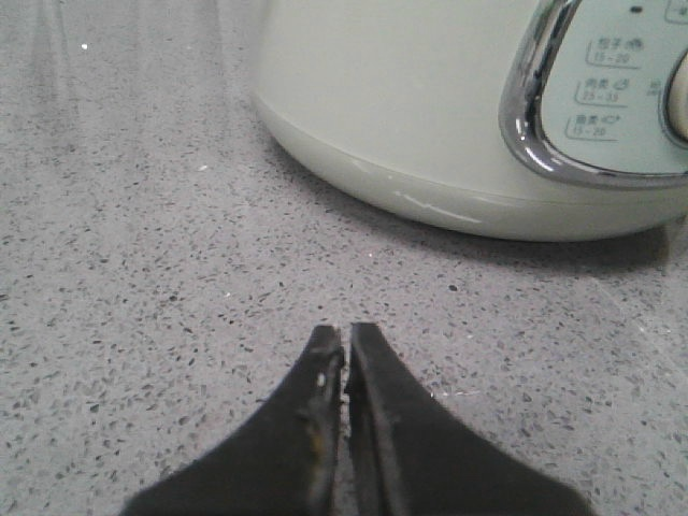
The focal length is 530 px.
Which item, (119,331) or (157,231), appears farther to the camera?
(157,231)

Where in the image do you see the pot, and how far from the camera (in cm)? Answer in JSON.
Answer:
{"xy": [398, 98], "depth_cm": 18.7}

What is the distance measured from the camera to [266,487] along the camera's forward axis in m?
0.056

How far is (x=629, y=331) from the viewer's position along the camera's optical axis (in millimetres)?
200

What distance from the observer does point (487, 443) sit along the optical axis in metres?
0.068

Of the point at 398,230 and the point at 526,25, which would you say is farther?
the point at 398,230

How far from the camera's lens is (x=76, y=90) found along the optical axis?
33.5cm

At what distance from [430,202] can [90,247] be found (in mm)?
135

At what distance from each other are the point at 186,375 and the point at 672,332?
0.176 meters

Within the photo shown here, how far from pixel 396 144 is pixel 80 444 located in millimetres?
138

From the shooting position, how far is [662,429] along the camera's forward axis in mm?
165

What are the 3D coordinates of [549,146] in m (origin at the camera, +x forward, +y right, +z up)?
(0.175, 0.068, 0.030)

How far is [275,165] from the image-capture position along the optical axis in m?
0.280

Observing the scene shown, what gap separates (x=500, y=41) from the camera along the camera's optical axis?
0.541 ft

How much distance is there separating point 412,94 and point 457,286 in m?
0.078

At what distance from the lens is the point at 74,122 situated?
29.9 centimetres

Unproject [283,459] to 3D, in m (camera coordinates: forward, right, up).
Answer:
(0.063, -0.007, -0.026)

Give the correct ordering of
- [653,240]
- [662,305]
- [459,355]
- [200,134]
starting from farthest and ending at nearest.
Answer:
[200,134] → [653,240] → [662,305] → [459,355]
